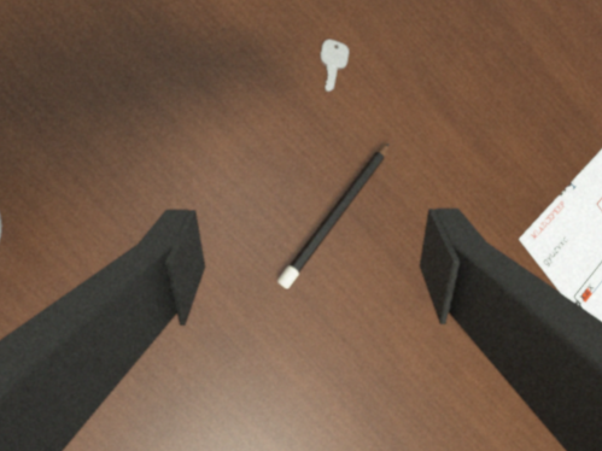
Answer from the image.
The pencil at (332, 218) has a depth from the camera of 28.8cm.
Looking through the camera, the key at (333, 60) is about 30.8cm away.
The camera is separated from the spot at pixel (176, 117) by 27.9cm.
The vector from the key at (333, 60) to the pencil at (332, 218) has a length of 12.4cm.
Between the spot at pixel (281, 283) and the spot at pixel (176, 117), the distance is 13.4cm.
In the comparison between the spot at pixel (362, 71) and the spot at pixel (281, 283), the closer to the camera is the spot at pixel (281, 283).
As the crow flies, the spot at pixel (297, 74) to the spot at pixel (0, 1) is 19.8cm.
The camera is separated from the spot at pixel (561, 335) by 7.2cm.
